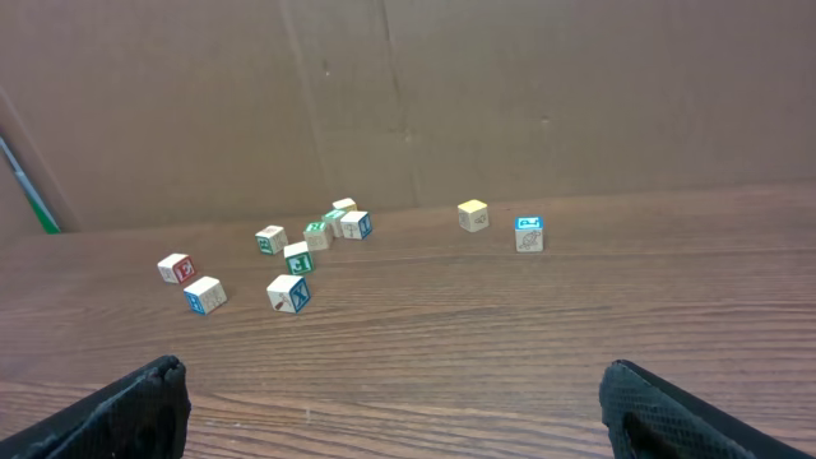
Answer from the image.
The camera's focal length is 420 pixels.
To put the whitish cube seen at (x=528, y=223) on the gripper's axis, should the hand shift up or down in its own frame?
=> Down
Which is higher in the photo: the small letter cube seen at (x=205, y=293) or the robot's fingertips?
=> The small letter cube seen at (x=205, y=293)
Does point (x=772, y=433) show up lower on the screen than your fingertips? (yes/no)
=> Yes
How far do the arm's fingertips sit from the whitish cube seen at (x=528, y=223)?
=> 40.9 cm
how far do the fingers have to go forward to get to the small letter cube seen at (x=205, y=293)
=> 32.7 cm
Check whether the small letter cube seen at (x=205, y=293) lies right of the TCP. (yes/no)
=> No
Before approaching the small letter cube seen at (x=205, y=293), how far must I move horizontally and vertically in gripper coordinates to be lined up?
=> 23.1 cm to the left, 19.6 cm down
